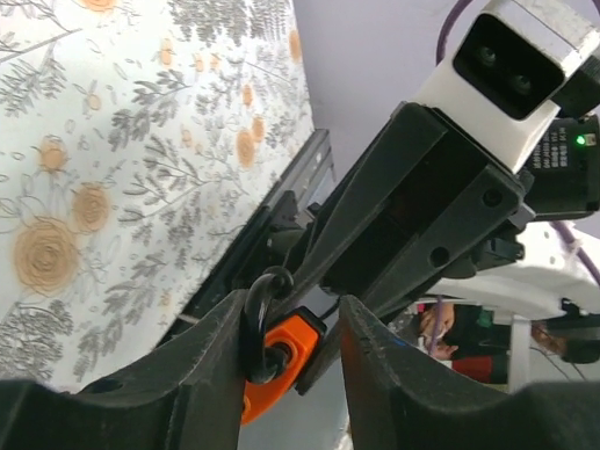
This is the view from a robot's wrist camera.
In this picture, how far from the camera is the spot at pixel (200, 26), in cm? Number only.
39.3
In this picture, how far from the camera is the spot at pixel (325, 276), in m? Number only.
0.196
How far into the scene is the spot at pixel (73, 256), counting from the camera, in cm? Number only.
26.0
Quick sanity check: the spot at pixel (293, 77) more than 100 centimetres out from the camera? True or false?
false
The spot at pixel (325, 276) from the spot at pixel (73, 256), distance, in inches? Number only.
6.1
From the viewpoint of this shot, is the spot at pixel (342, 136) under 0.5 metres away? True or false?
false
